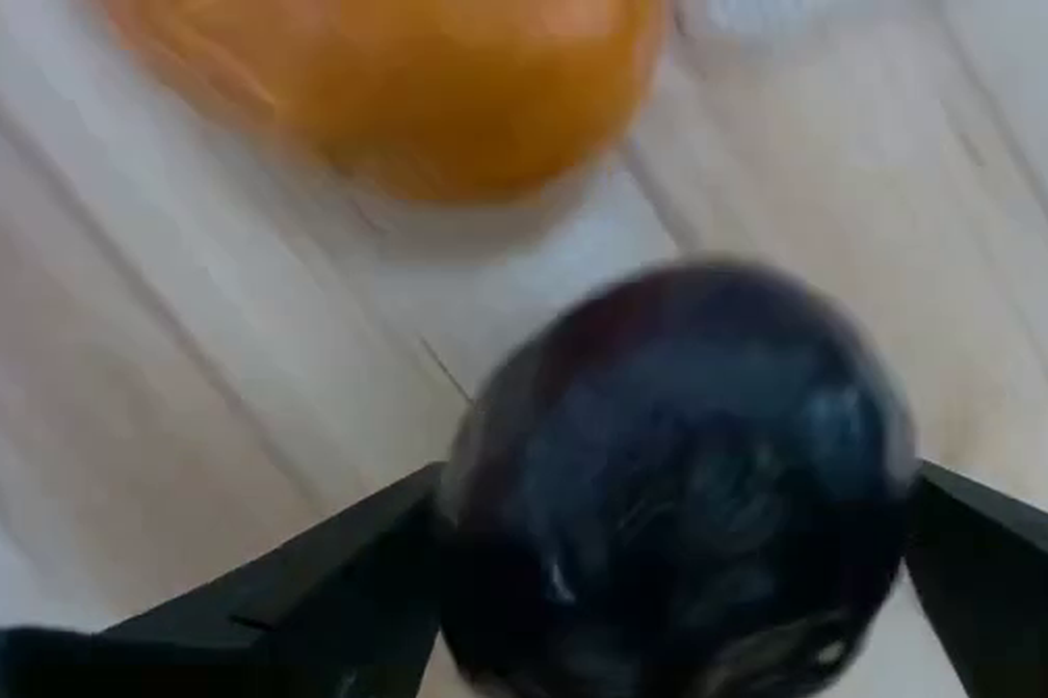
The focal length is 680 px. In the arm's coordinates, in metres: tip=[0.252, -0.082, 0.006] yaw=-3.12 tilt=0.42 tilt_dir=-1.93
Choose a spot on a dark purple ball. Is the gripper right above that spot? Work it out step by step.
Dark purple ball: pixel (674, 499)
Going straight down, the gripper lands at: (681, 497)
Error right in the picture ≈ -0.009 m
Error up in the picture ≈ 0.004 m
Picture right, in the arm's axes = (cos(yaw), sin(yaw)) = (cos(-3.12), sin(-3.12)) = (-1.000, -0.022)
Picture up, in the arm's axes = (-sin(yaw), cos(yaw)) = (0.022, -1.000)
Move = error right × picture right + error up × picture up = -0.009 × (-1.000, -0.022) + 0.004 × (0.022, -1.000) = (0.009, -0.004) m
Target = tip + move = (0.252, -0.082) + (0.009, -0.004) = (0.261, -0.086) m
Distance to move = √(0.009² + (-0.004)²) = 0.010 m
Lined up (within 0.02 m)? 0.010 < 0.02, so yes
